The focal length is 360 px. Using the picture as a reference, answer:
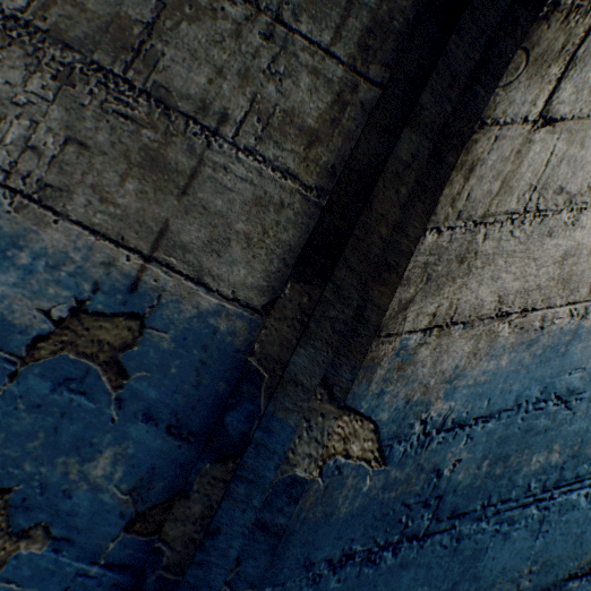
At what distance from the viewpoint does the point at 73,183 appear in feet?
2.84

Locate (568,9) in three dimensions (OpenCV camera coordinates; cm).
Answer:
(74, -77, 98)

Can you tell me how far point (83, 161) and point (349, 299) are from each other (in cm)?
69

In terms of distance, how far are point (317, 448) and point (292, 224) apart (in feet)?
1.83

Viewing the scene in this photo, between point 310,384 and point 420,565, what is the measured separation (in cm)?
59

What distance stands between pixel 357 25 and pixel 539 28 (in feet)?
1.66

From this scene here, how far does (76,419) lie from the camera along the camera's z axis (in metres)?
0.82

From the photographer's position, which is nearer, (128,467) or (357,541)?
(128,467)

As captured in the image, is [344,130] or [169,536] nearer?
[169,536]

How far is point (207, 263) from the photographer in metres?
0.89

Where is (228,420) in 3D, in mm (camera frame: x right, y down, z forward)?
(-153, 291, 833)

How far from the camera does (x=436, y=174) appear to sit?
95 cm

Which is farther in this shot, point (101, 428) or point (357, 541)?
point (357, 541)

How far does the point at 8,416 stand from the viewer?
2.65ft

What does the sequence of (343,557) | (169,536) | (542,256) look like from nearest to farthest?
(169,536), (343,557), (542,256)

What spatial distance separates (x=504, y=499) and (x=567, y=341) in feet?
1.62

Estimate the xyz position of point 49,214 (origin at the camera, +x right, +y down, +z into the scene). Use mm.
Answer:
(-547, -178, 853)

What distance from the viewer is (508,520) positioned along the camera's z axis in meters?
0.95

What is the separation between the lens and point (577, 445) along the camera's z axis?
1001 millimetres

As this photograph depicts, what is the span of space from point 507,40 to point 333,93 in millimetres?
465

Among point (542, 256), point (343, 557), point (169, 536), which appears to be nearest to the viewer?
point (169, 536)

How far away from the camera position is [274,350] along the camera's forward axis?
86 centimetres

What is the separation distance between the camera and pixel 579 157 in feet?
3.49
